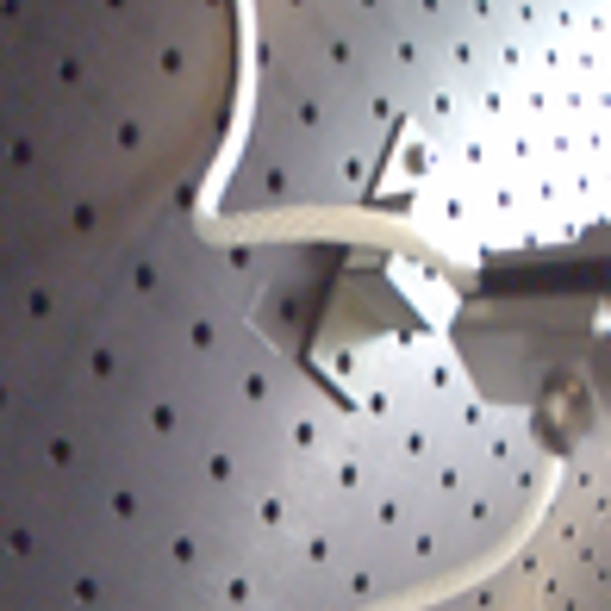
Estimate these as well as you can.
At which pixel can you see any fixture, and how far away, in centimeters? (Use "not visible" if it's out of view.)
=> column 358, row 277, 24 cm
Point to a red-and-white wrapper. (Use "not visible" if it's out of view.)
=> not visible
